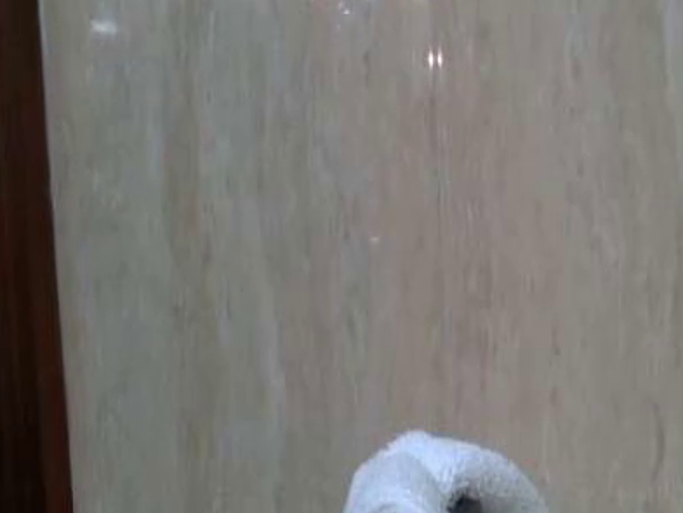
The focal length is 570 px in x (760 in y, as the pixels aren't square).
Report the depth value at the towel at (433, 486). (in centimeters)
17.9 cm
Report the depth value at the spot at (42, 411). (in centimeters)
35.8 cm
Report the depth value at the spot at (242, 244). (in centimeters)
34.4 cm
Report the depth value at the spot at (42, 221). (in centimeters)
36.8 cm
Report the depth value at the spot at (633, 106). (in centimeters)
28.7 cm
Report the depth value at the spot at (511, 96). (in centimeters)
30.4 cm
